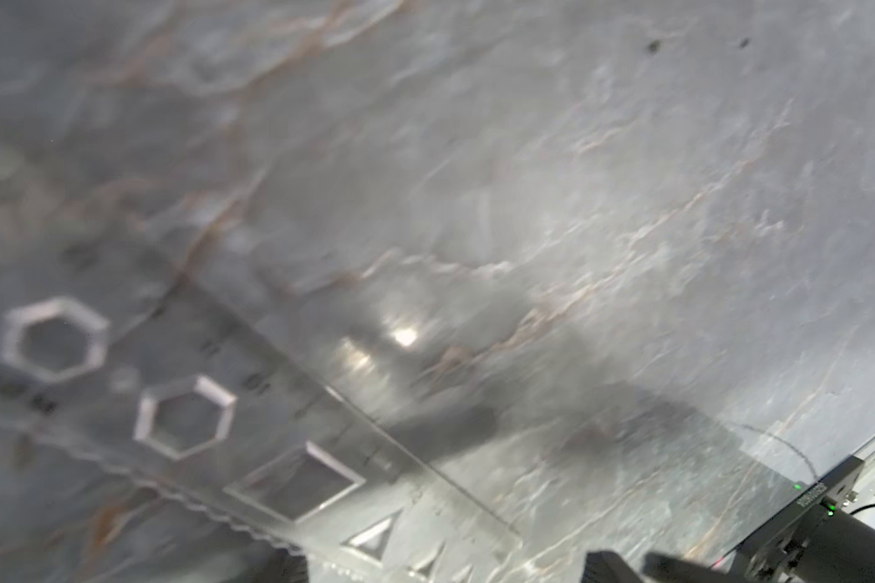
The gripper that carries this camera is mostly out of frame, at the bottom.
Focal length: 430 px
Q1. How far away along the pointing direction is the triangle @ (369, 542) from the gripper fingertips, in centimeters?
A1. approx. 0.9 centimetres

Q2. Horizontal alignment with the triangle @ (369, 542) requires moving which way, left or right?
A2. left

